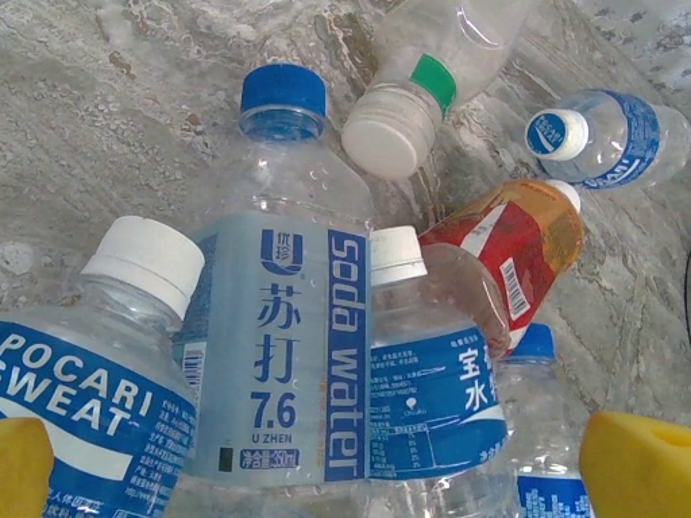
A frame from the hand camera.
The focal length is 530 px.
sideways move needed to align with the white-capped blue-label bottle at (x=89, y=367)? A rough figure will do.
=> 5 centimetres to the left
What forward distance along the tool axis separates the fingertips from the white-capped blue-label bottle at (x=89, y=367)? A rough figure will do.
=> ~2 centimetres
